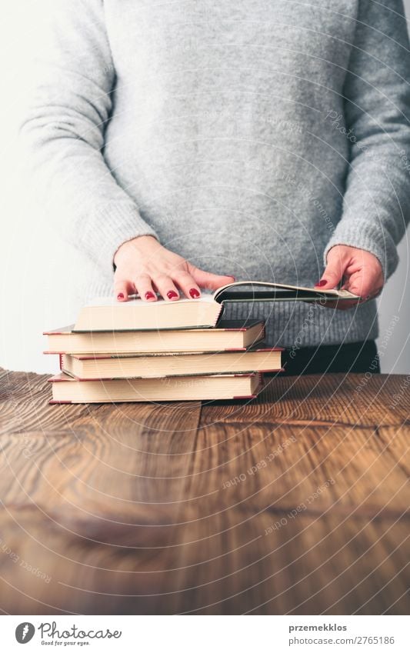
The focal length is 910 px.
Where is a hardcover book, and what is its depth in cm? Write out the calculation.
Location: (193, 307)
Opposite edges: (75, 323), (355, 295)
Size in the image = sqrt((355 - 75)^2 + (323 - 295)^2) = 281 px
True size ≈ 27.4 cm
Distance = focal length * true size / size in the image = 910 * 27.4 / 281 = 88.7 cm
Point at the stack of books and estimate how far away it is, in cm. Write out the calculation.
Location: (171, 346)
Opposite edges: (51, 378), (358, 298)
Size in the image = sqrt((358 - 51)^2 + (378 - 298)^2) = 317 px
True size ≈ 31.2 cm
Distance = focal length * true size / size in the image = 910 * 31.2 / 317 = 89.6 cm
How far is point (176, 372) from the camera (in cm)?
89.5
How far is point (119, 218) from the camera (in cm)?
104.8
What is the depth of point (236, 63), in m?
1.169
